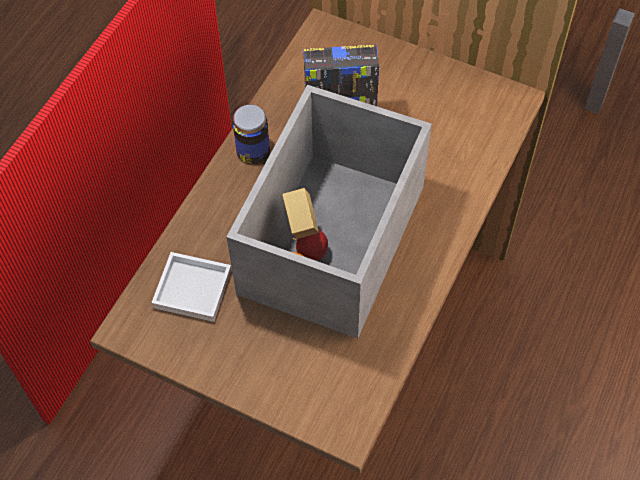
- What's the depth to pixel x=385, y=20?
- 2.41 m
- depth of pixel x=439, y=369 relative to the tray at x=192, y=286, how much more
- 0.72 m
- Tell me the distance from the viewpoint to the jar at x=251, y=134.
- 2.17 m
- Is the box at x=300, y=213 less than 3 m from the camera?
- yes
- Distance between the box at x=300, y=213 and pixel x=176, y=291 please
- 0.30 m
